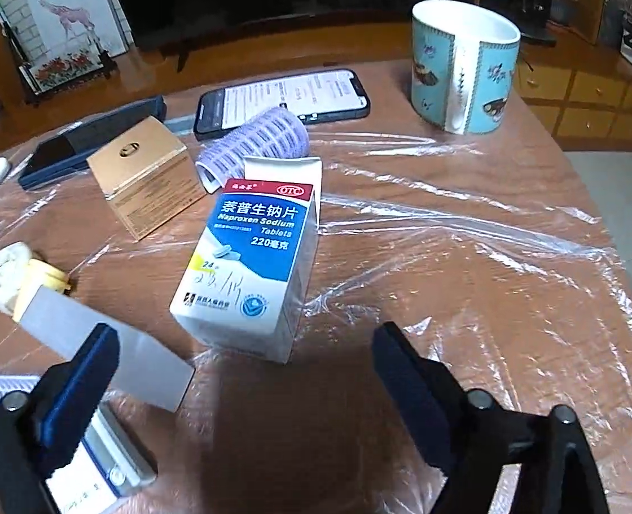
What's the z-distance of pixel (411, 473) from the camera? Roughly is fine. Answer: around 0.13 meters
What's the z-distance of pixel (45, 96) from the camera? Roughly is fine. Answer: around 1.02 meters
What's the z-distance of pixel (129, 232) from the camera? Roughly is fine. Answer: around 0.21 meters
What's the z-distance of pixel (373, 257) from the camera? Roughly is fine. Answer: around 0.19 meters
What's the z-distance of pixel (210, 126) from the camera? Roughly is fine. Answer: around 0.25 meters
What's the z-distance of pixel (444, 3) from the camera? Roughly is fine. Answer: around 0.21 meters
